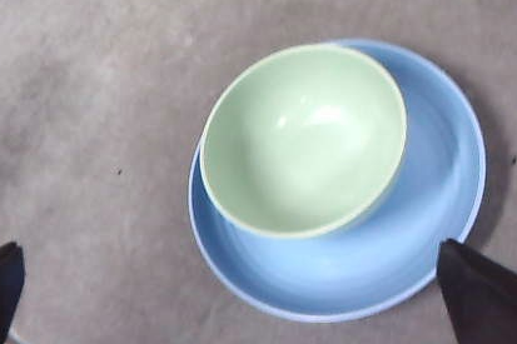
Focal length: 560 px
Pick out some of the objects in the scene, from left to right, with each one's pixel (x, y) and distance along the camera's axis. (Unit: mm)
1. light green bowl: [307, 139]; 414 mm
2. blue plate: [374, 265]; 353 mm

